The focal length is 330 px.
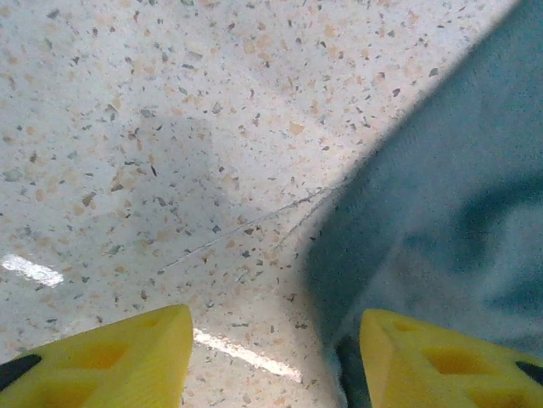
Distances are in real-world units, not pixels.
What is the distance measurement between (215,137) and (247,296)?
5.7 cm

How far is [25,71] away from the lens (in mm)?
89

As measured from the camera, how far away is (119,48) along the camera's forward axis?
0.095 meters

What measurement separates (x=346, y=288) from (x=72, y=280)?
0.096m

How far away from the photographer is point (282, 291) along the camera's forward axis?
0.123 meters

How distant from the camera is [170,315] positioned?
8.2 cm

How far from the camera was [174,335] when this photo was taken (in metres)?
0.079

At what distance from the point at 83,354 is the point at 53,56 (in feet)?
0.258

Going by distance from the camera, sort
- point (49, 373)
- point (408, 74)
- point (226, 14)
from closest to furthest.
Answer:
point (49, 373) < point (226, 14) < point (408, 74)

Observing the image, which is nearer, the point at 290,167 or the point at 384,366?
the point at 384,366

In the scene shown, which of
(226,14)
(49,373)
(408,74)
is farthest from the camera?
(408,74)

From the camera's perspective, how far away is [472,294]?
14.1 cm

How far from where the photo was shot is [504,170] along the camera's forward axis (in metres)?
0.145

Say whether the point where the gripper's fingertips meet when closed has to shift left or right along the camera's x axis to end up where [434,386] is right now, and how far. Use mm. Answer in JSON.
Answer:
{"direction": "right", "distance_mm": 26}

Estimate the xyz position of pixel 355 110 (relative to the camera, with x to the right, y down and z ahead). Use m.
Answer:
(0.031, -0.034, 0.120)

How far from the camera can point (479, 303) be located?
14.3 centimetres

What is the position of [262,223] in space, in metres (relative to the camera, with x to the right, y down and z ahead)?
(-0.003, 0.007, 0.116)

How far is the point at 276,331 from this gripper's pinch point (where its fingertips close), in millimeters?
34

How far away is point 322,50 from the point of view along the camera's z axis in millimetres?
113

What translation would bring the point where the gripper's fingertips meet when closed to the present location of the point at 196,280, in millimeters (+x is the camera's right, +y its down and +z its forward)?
(-27, -8, 19)

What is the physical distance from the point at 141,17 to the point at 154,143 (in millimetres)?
36

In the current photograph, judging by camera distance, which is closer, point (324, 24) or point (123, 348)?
point (123, 348)

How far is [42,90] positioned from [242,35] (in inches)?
2.37

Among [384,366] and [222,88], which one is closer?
[384,366]

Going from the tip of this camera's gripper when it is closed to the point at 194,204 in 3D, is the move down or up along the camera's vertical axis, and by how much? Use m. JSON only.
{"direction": "up", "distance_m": 0.034}

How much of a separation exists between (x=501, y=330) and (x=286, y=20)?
0.159 metres

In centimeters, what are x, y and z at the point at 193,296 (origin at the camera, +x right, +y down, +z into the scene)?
(-2.7, 3.2, 11.3)
